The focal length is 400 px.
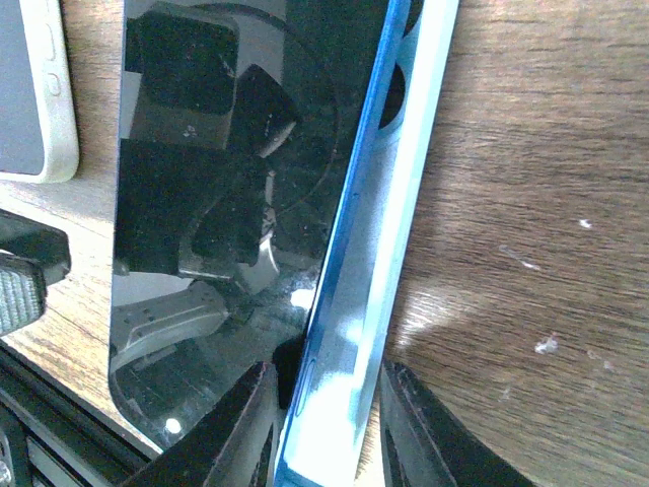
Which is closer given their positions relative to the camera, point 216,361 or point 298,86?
point 298,86

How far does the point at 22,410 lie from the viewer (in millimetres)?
248

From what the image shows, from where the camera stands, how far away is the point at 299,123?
0.276 ft

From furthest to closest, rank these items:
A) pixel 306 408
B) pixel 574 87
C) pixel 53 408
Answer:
1. pixel 53 408
2. pixel 306 408
3. pixel 574 87

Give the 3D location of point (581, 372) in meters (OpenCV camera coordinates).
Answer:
(0.052, 0.026, 0.078)

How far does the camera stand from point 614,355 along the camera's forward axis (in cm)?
7.4

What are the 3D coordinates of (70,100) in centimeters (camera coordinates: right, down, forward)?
(-9.4, -5.3, 14.6)

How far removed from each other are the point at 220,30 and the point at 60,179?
107 mm

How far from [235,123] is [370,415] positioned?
0.083m

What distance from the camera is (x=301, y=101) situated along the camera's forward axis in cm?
8.3

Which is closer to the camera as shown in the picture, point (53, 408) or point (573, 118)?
point (573, 118)

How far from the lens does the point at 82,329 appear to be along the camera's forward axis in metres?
0.185

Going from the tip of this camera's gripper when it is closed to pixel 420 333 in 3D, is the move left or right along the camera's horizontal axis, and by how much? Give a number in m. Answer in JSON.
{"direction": "right", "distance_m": 0.022}

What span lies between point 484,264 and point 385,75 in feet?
0.144

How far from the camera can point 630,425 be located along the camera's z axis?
0.248 ft

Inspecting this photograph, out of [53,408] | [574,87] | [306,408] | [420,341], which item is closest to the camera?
[574,87]

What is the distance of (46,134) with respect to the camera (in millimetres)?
143

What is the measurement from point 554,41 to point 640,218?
1.36 inches

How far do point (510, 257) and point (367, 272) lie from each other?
0.104ft

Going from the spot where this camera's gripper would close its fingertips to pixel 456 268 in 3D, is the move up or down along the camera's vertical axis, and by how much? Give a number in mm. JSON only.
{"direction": "up", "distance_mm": 29}

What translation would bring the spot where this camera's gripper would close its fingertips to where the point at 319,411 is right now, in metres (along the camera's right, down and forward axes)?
(-0.002, 0.014, 0.020)

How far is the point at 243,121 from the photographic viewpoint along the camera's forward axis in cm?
9.0

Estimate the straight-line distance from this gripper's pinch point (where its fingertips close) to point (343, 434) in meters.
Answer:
0.026

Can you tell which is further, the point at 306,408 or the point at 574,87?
the point at 306,408

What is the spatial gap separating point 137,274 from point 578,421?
116 mm

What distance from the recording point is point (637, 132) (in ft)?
0.217

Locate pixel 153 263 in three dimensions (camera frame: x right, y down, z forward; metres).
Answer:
(-0.048, 0.006, 0.112)
